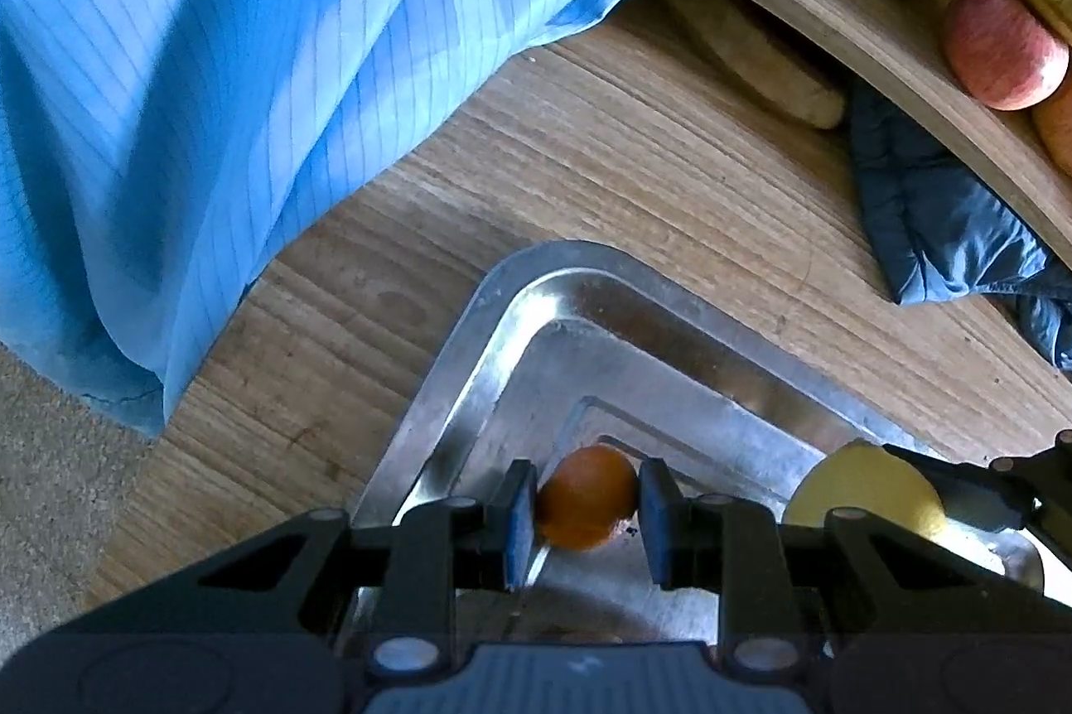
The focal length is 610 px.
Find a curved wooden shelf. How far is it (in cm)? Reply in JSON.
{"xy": [871, 26], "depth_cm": 21.4}
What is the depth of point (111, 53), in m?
0.099
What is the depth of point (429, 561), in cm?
7.9
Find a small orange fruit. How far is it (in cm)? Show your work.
Position in the image: (587, 496)
Opposite edges: (545, 542), (627, 454)
Size in the image = sqrt((627 - 545)**2 + (542 - 454)**2) = 120 px
Physical size ~ 3.0 cm
Distance = focal length * physical size / size in the image = 610 * 3.0 / 120 = 15.2 cm
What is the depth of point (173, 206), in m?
0.144
